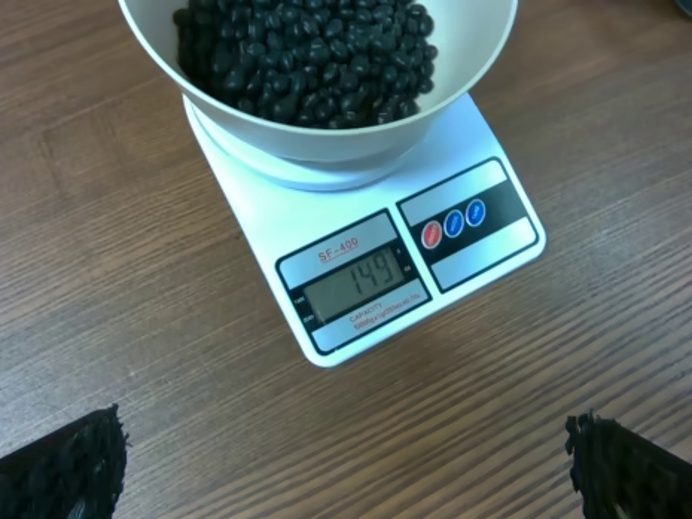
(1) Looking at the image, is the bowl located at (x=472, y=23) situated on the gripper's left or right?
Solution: right
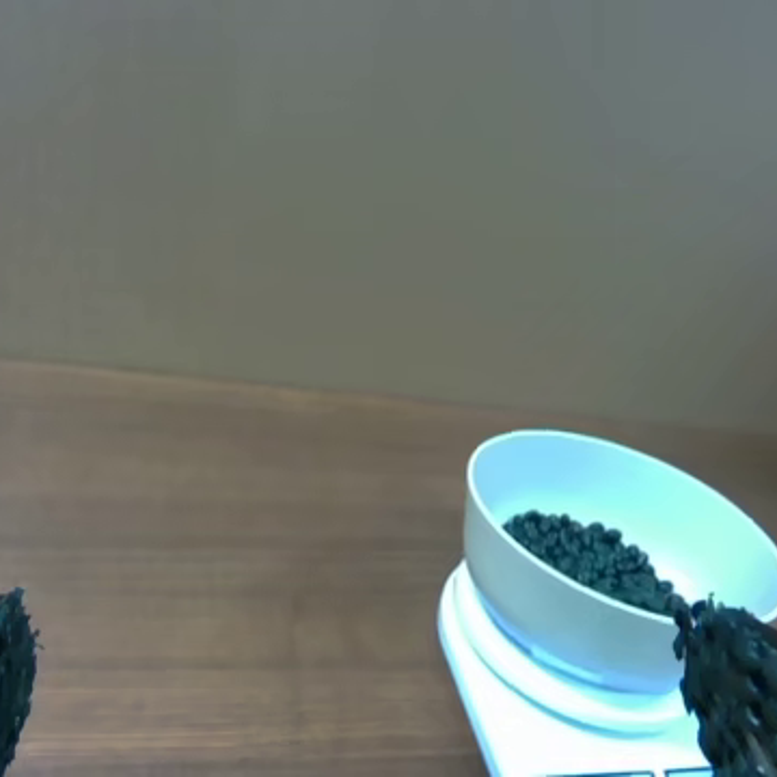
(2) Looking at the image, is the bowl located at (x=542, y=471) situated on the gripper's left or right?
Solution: right
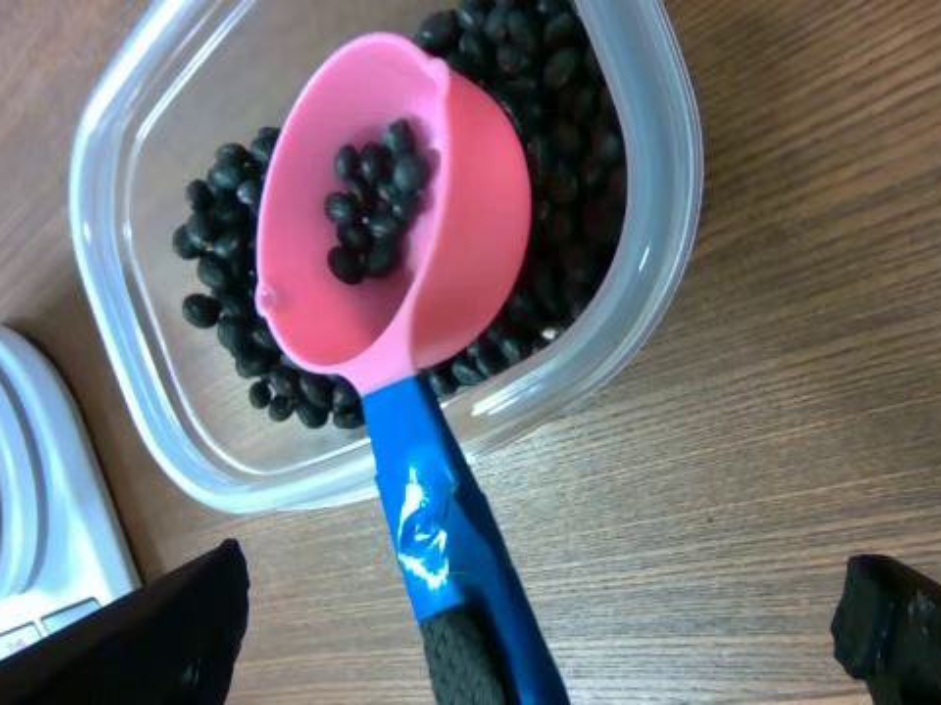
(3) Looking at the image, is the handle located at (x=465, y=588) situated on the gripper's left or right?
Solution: left
